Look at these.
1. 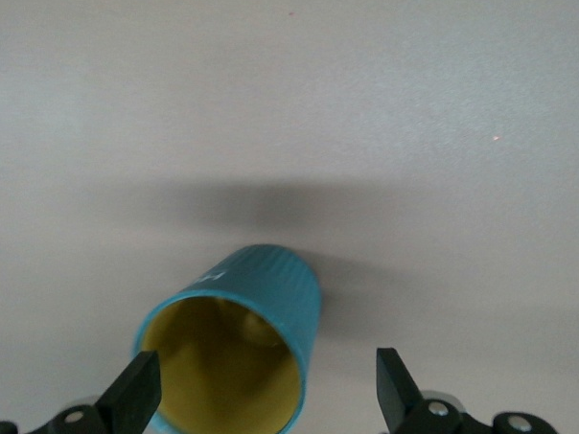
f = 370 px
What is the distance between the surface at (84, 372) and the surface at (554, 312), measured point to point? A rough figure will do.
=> 343 mm
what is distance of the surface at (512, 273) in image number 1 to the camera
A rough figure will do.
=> 224 mm
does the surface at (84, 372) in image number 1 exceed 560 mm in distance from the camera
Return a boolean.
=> false
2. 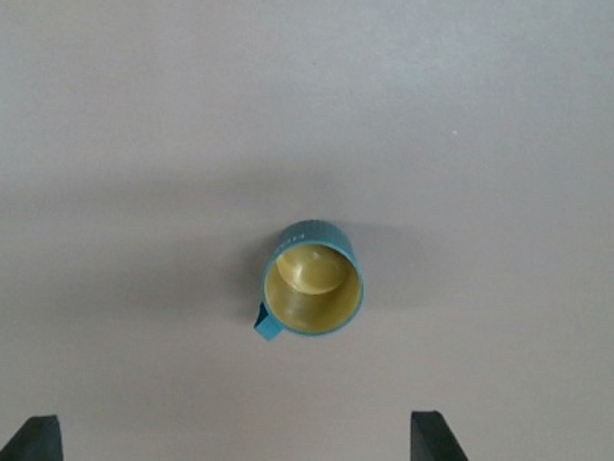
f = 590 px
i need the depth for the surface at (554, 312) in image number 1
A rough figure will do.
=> 223 mm
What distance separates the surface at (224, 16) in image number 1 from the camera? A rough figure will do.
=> 230 mm
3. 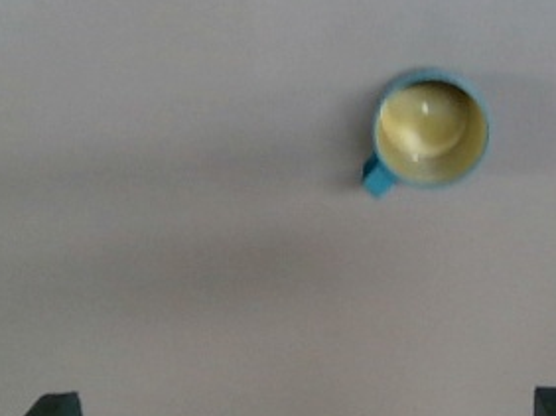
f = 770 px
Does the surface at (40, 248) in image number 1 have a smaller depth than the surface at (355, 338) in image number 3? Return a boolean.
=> true
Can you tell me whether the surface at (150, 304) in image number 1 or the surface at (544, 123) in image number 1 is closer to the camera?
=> the surface at (544, 123) in image number 1
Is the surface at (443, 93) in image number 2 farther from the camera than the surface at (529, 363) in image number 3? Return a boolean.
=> false
